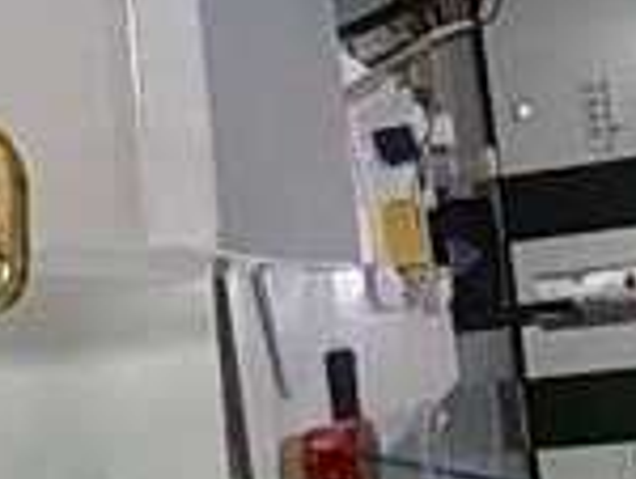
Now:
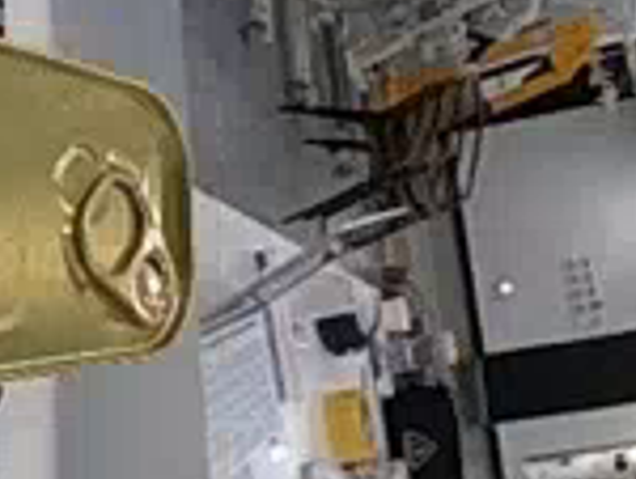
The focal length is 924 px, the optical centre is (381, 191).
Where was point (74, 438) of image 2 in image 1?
[234, 213]
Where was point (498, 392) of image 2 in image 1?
[513, 212]
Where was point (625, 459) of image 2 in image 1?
[635, 277]
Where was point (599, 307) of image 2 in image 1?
[616, 131]
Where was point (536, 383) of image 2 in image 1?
[550, 205]
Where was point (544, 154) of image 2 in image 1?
out of view
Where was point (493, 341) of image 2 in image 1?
[509, 163]
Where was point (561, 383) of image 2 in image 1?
[576, 205]
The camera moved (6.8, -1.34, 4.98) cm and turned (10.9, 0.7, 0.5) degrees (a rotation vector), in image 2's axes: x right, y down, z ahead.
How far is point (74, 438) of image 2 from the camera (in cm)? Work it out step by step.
In image 1: (234, 213)
Lens distortion: small
Corrected for the turn = (234, 213) rotated by (-10.9, -0.7, -0.5) degrees = (220, 393)
Shift in x = 220 - 74 = 146 px
Pixels from centre = 220 - 381 = -161 px
Depth = (focal length * move right - pixels from centre * move ahead) / shift = (924 * 6.8 - (-161) * 4.98) / 146 = (6283.2 - (-801.78)) / 146 = 7084.98 / 146 = 48.5 cm
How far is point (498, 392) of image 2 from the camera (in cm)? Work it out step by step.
In image 1: (513, 212)
Lens distortion: small
Corrected for the turn = (513, 212) rotated by (-10.9, -0.7, -0.5) degrees = (505, 389)
Shift in x = 505 - 498 = 7 px, too small to triangulate
Depth ~ 758.9 cm
